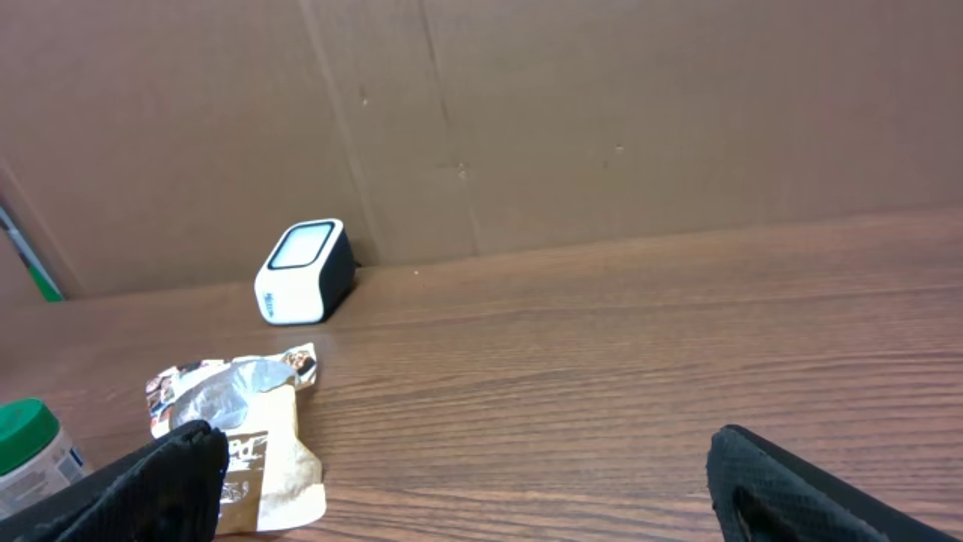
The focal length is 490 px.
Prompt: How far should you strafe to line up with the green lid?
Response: left by 32.4 cm

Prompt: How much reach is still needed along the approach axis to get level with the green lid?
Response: 19.6 cm

